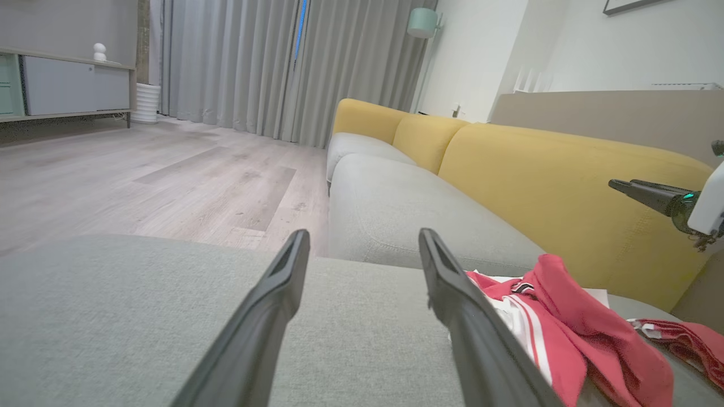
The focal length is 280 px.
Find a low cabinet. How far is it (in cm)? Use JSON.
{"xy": [68, 85], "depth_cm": 160.5}
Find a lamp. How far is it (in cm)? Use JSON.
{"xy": [424, 22], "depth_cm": 272.5}
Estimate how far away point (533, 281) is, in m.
0.34
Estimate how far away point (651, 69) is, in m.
1.11
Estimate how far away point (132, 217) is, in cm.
104.9
